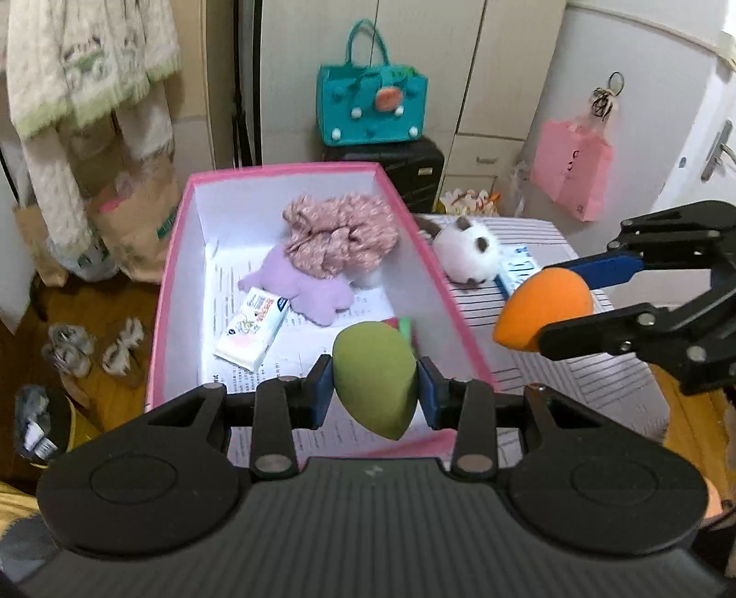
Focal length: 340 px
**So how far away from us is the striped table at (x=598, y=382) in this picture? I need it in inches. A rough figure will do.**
About 13 in.

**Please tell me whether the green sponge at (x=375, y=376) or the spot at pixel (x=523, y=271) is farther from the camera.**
It would be the spot at pixel (x=523, y=271).

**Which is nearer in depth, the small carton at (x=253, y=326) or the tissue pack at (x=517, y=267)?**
The small carton is nearer the lens.

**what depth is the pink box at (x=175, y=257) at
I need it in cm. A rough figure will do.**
The pink box at (x=175, y=257) sits about 24 cm away.

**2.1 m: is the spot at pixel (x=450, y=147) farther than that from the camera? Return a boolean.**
false

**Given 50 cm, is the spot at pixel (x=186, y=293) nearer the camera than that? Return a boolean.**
true

